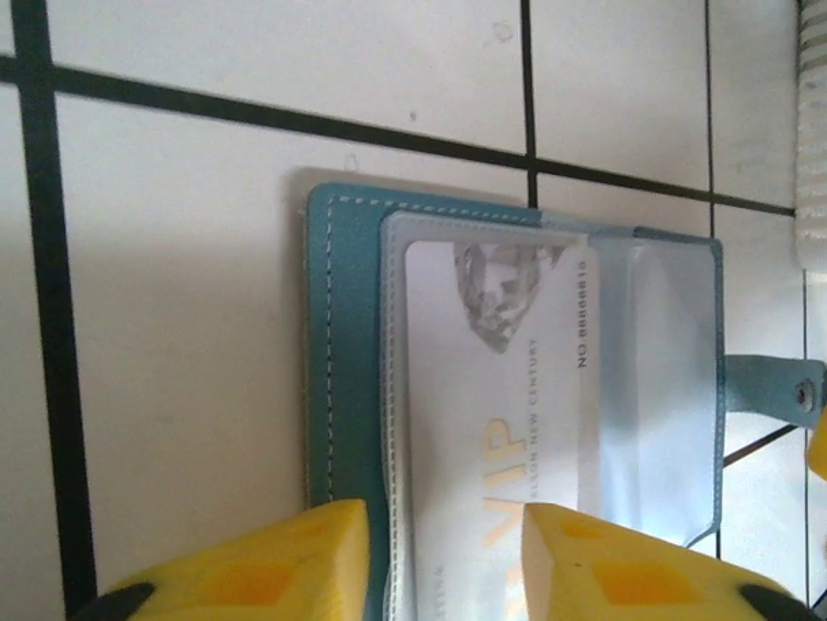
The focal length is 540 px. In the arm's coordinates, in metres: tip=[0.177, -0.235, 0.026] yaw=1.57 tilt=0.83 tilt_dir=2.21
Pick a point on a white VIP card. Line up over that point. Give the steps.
White VIP card: pixel (502, 318)
Where the gripper would land: (409, 514)
Error right in the image ~ 0.023 m
Error up in the image ~ 0.037 m
Image right, in the arm's axes = (cos(yaw), sin(yaw)) = (cos(1.57), sin(1.57)) = (0.001, 1.000)
Image up, in the arm's axes = (-sin(yaw), cos(yaw)) = (-1.000, 0.001)
Move = error right * image right + error up * image up = 0.023 * (0.001, 1.000) + 0.037 * (-1.000, 0.001) = (-0.037, 0.023) m
Goal = tip + move = (0.177, -0.235) + (-0.037, 0.023) = (0.140, -0.212) m
Distance to move = sqrt((-0.037)**2 + 0.023**2) = 0.044 m
Already lined up (within 0.02 m)? 0.044 >= 0.02, so no
